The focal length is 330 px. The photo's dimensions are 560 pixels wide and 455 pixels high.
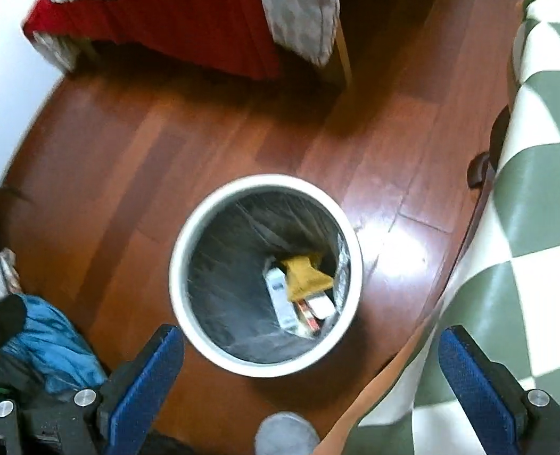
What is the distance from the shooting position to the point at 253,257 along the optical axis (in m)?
0.569

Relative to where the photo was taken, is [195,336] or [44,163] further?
[44,163]

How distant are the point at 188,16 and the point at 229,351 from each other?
728 mm

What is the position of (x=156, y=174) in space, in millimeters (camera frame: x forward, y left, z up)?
(887, 354, 152)

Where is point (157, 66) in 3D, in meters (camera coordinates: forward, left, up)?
(1.095, 0.481, 0.617)

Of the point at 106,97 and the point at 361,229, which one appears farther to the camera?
the point at 106,97

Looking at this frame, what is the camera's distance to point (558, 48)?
0.193m

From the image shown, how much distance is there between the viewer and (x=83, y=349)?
0.683 meters

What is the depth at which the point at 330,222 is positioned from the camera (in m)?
0.407

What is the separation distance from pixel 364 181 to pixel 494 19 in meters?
0.747

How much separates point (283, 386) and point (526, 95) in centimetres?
61.2

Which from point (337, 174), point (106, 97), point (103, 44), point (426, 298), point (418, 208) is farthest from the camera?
point (103, 44)

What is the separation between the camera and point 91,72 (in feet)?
4.299

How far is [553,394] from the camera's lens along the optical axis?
0.126m

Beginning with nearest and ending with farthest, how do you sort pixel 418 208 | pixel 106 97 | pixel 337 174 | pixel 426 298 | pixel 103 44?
pixel 426 298 → pixel 418 208 → pixel 337 174 → pixel 106 97 → pixel 103 44

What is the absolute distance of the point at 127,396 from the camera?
0.071 m

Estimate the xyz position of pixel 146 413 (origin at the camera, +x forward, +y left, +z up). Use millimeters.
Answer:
(76, 39, -52)

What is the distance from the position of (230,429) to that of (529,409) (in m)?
0.681

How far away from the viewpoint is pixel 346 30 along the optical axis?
85.5 centimetres

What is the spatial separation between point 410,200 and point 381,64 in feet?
1.334

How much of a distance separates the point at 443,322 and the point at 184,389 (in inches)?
25.33

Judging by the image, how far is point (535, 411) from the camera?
0.053 meters
